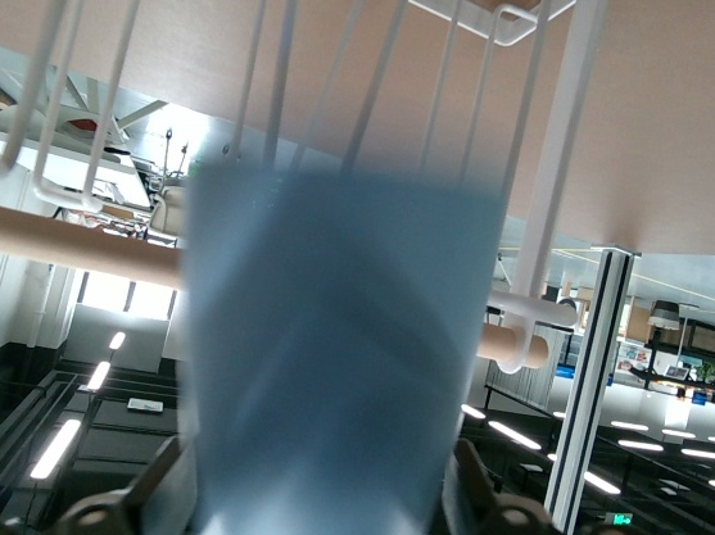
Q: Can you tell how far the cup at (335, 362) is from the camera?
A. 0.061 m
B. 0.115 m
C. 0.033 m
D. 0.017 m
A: B. 0.115 m
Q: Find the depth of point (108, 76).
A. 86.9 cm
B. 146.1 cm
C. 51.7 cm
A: C. 51.7 cm
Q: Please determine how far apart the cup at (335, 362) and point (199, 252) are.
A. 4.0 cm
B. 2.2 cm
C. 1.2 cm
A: A. 4.0 cm
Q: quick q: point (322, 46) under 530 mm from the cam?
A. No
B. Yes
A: B. Yes
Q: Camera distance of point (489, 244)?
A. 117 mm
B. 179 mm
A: A. 117 mm
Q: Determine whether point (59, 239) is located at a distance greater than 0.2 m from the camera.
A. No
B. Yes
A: A. No
